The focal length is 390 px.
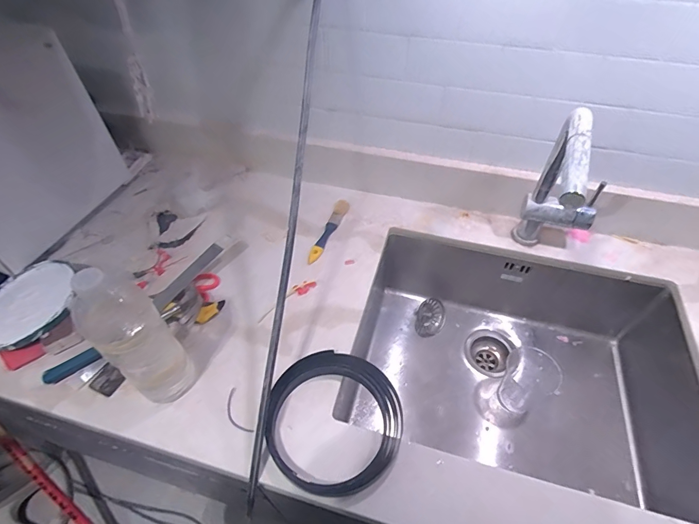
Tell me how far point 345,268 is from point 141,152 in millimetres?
615

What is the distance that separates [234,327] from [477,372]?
51.4 cm

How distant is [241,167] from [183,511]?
1078 millimetres

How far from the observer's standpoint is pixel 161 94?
36.57 inches

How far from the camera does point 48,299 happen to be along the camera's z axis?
0.665 meters

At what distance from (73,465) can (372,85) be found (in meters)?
1.555

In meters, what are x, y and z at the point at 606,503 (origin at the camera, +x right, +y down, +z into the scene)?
(0.318, 0.299, 0.487)

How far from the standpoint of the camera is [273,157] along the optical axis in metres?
0.893

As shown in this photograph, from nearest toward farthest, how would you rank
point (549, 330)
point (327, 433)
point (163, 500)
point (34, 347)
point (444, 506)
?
1. point (444, 506)
2. point (327, 433)
3. point (34, 347)
4. point (549, 330)
5. point (163, 500)

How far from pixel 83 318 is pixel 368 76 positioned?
1.919 ft

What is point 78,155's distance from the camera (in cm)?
89.2

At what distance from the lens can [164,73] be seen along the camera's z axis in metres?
0.870

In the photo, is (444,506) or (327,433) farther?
(327,433)

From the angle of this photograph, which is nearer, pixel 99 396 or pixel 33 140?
pixel 99 396

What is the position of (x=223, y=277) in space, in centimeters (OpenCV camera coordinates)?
(-23.8, 2.9, 74.2)

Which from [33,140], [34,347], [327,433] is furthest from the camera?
[33,140]

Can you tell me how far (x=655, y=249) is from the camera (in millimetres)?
774

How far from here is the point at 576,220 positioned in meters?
0.711

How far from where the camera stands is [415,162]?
81.3 cm

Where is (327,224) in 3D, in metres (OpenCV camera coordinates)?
(-0.046, -0.079, 0.816)

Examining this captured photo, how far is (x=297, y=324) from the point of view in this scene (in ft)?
2.204

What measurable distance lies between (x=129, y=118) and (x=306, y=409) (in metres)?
0.802

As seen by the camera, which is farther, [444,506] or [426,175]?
[426,175]
